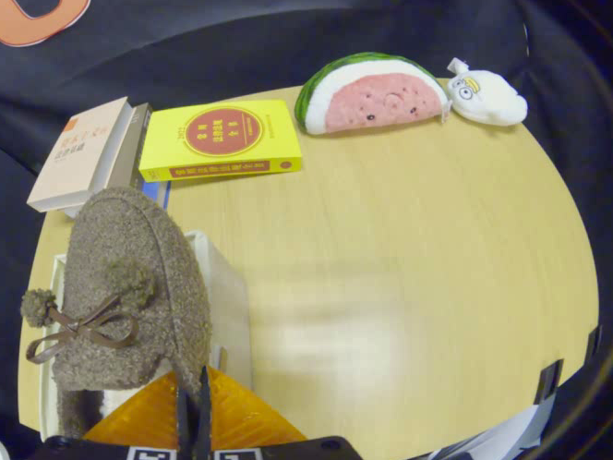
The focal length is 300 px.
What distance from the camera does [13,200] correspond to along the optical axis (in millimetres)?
611

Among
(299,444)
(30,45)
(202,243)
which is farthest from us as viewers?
(30,45)

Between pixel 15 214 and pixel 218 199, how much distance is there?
79.5cm

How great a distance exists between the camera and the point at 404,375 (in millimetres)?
318

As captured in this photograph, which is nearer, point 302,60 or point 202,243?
point 202,243

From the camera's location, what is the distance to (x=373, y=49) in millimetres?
651

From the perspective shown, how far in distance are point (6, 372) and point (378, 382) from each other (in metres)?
1.099

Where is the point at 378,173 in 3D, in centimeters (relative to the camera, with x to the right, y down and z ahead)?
(12.9, -10.8, 49.0)

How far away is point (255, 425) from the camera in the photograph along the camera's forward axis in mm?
84

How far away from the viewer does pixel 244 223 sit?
17.52 inches

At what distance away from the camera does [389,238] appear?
1.388 ft

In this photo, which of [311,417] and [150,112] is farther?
[150,112]

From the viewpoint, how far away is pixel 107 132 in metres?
0.437

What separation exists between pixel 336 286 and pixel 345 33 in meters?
0.689

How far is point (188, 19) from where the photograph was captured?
1.585 feet

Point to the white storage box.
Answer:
[230, 299]

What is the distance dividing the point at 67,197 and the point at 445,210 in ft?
2.035

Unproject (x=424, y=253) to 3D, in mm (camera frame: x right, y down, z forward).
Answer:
(175, 36, 408)
